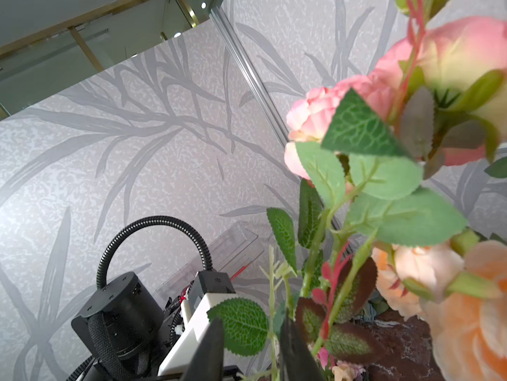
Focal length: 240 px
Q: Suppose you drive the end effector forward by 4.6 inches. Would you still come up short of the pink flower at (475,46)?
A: nope
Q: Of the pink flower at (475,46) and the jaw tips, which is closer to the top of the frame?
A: the pink flower at (475,46)
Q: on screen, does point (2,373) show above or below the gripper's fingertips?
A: below
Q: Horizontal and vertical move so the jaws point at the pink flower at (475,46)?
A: right 3.7 inches, up 3.7 inches
